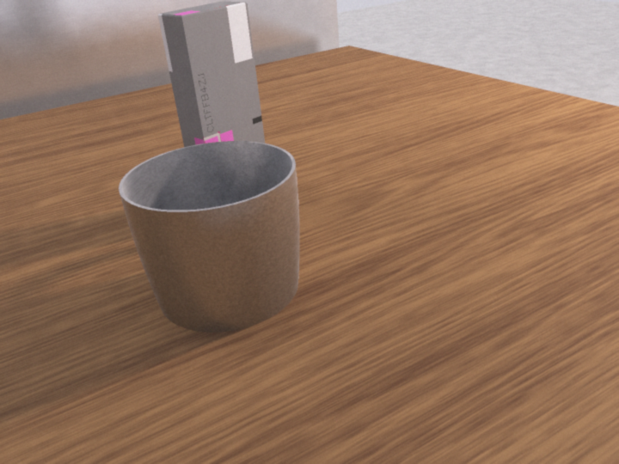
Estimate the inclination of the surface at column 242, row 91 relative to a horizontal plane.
90 deg

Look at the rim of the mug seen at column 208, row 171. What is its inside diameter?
8.2 centimeters

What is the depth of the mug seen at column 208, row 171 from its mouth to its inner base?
6.0 centimeters

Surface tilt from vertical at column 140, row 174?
0 deg

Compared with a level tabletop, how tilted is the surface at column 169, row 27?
90 deg

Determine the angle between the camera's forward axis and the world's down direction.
61 deg

